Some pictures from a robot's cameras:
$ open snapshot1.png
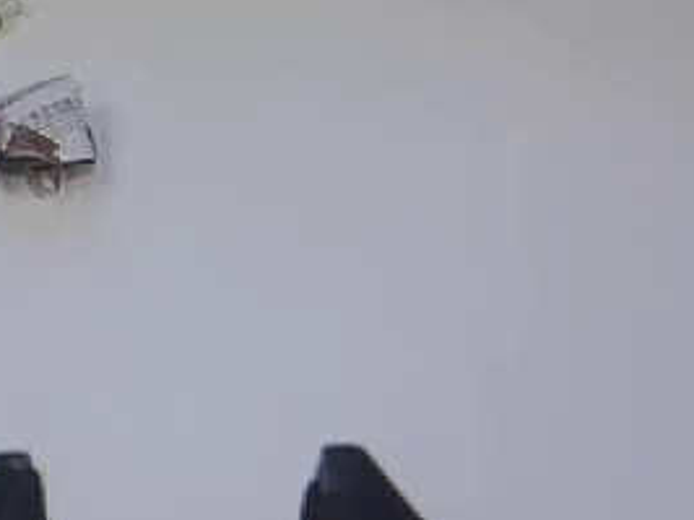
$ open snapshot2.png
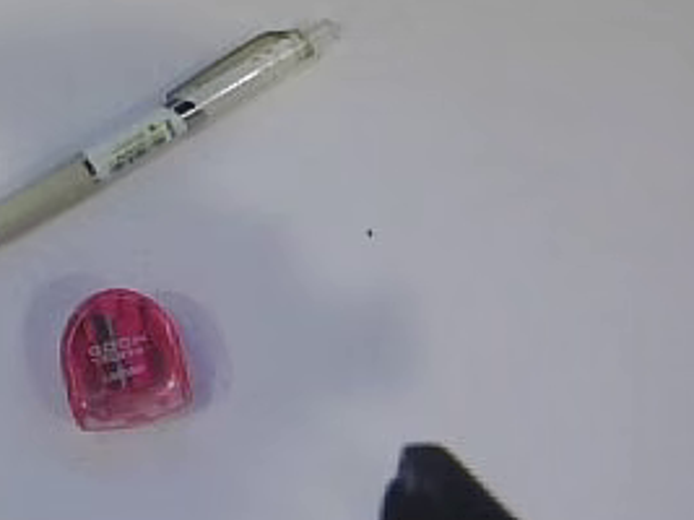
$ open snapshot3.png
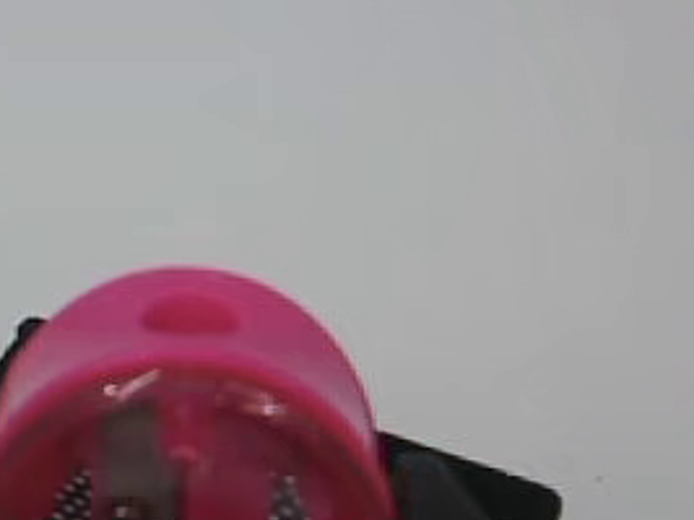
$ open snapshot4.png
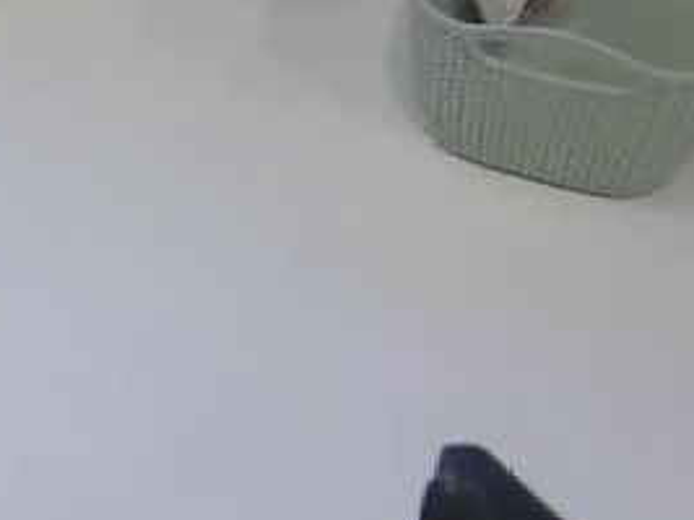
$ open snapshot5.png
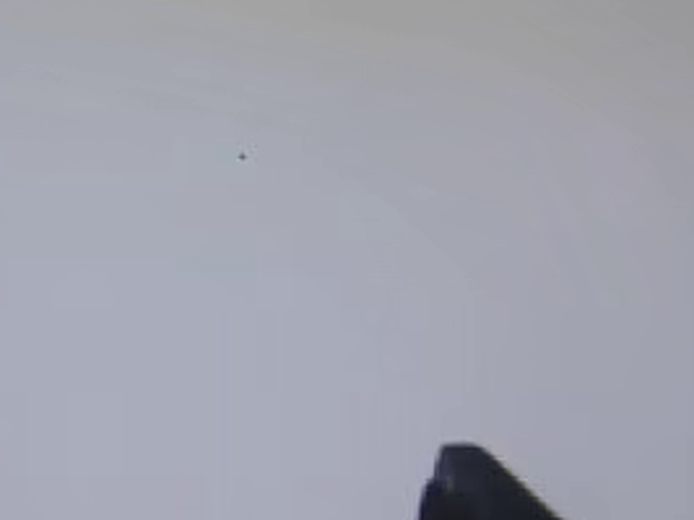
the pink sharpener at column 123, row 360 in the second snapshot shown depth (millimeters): 374
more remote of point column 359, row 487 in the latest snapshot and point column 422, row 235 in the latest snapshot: point column 422, row 235 in the latest snapshot
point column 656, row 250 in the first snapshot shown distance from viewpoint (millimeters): 438
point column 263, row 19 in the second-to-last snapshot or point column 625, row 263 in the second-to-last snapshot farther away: point column 263, row 19 in the second-to-last snapshot
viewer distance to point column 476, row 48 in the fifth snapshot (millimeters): 475
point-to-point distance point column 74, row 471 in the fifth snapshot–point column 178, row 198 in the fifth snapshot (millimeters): 103
